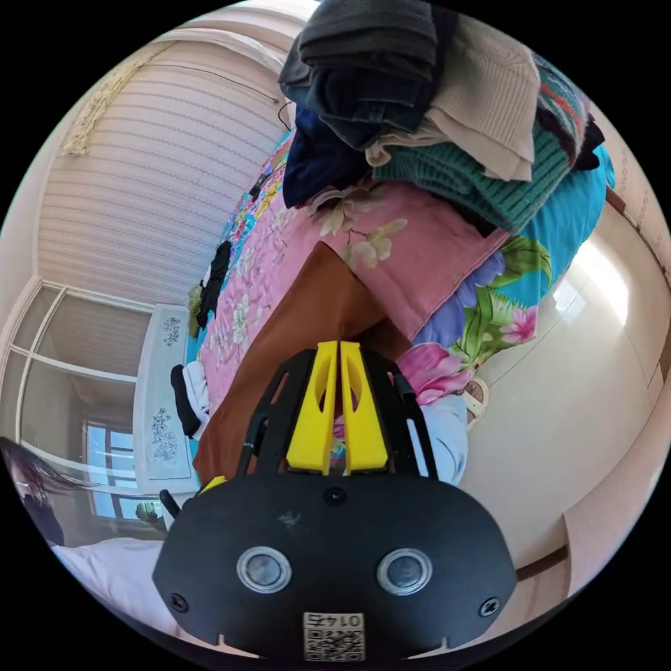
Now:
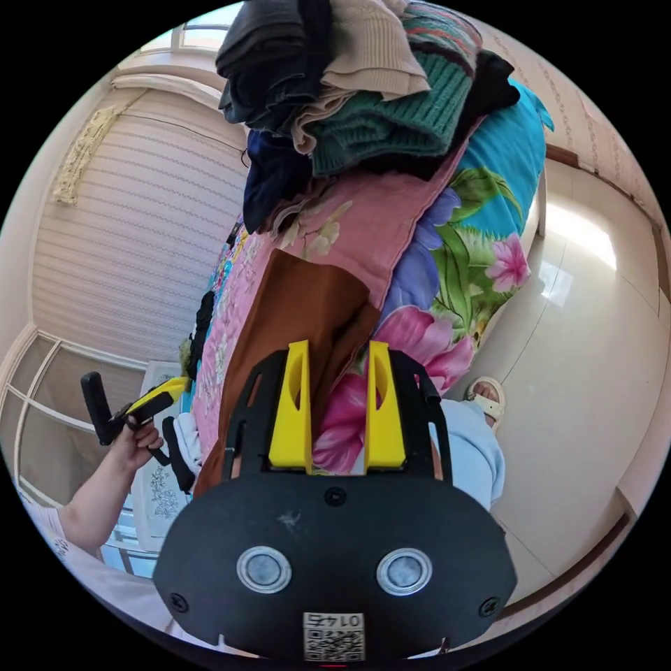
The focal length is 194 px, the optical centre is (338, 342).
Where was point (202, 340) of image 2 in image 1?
[216, 291]
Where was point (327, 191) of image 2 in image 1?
[378, 189]
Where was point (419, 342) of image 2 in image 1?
[433, 368]
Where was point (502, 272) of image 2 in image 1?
[512, 332]
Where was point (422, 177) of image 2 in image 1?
[480, 231]
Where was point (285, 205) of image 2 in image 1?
[330, 189]
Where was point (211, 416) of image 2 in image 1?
[224, 369]
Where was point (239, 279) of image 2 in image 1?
[266, 244]
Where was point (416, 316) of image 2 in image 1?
[437, 351]
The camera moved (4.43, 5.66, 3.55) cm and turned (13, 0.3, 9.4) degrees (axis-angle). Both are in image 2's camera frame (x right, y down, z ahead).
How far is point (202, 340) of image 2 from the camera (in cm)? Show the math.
In image 1: (216, 291)
Lens distortion: too large to triangulate
Depth ≈ 87.6 cm
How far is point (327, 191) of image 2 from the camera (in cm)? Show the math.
In image 1: (378, 189)
Lens distortion: too large to triangulate
Depth ≈ 25.3 cm
